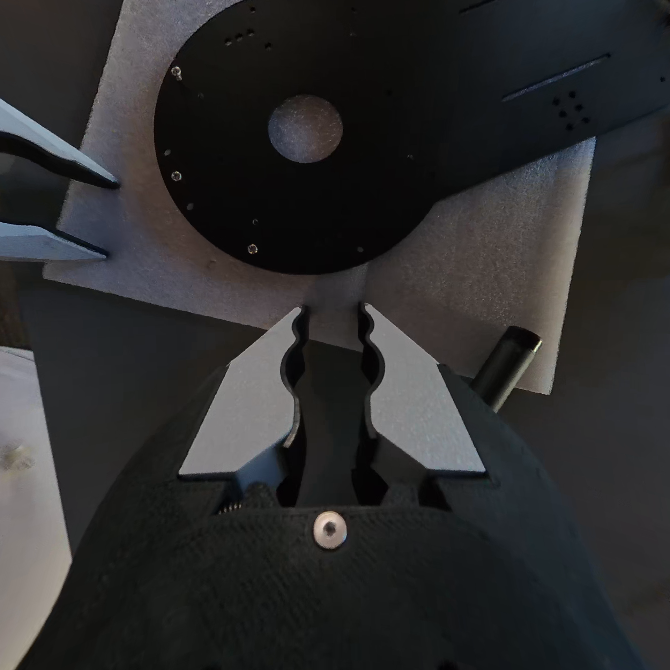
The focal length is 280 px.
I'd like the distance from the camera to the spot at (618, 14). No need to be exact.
about 16cm

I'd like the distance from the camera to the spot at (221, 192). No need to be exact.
about 15cm

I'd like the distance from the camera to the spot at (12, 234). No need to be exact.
about 12cm

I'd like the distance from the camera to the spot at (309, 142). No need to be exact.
about 15cm

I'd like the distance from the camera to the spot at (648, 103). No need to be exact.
about 16cm

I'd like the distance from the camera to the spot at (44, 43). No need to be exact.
about 17cm

